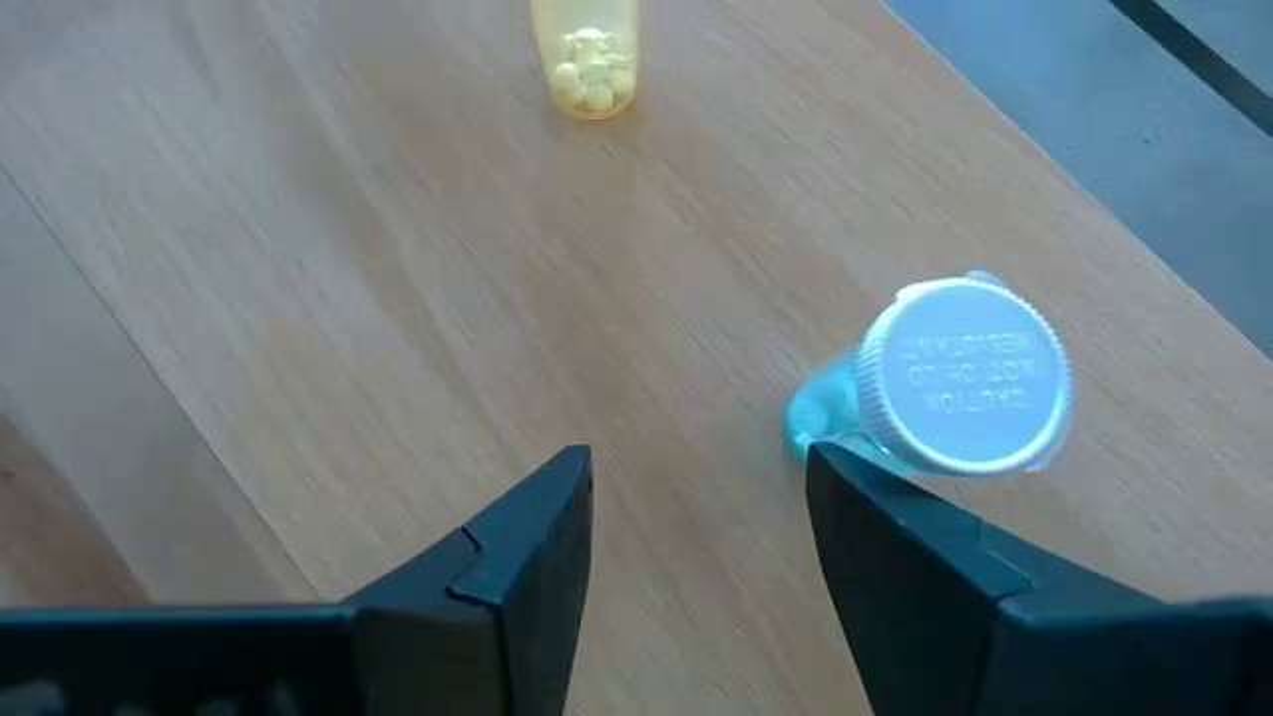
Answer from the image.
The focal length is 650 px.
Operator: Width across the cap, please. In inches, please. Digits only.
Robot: 1.1
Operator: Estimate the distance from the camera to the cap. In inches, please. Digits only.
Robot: 3.3
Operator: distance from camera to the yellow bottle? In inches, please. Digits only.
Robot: 6.0
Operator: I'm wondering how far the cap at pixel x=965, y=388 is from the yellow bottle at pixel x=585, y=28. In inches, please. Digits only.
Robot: 4.7
